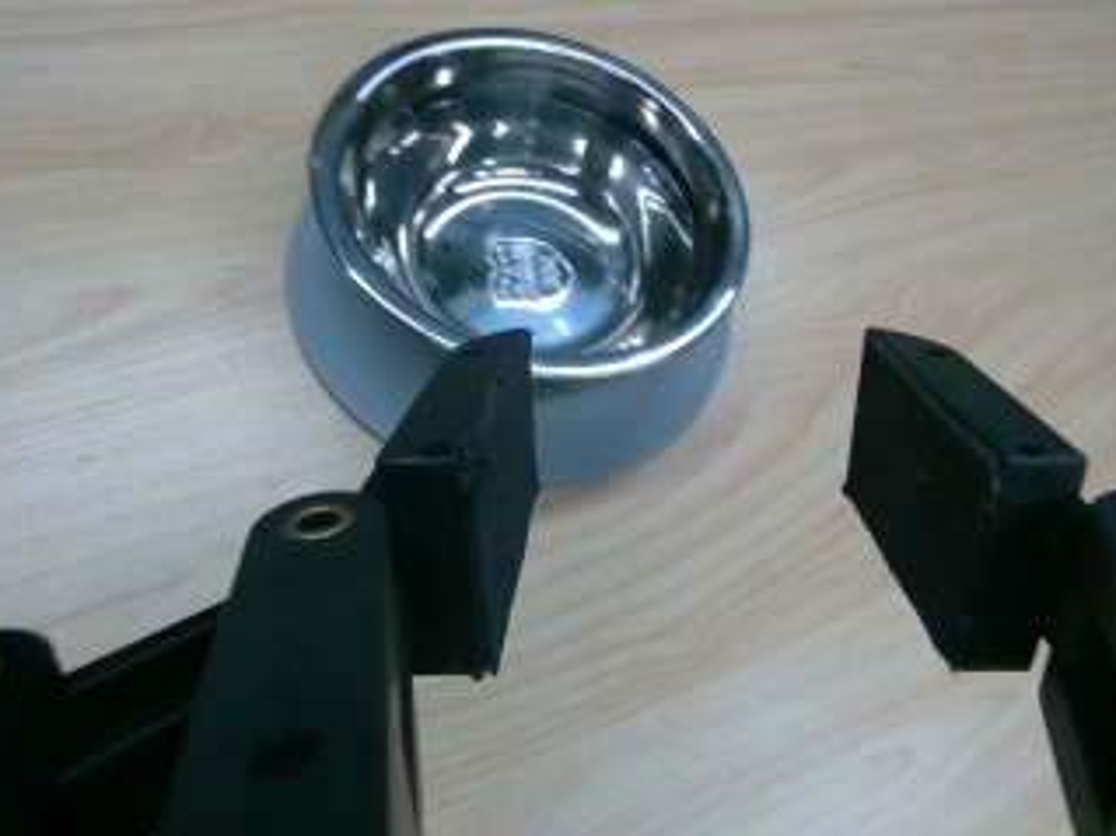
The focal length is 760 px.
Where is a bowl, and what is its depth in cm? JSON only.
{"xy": [530, 194], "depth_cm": 29.1}
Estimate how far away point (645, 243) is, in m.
0.288
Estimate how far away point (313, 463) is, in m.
0.232
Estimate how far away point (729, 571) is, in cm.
25.6
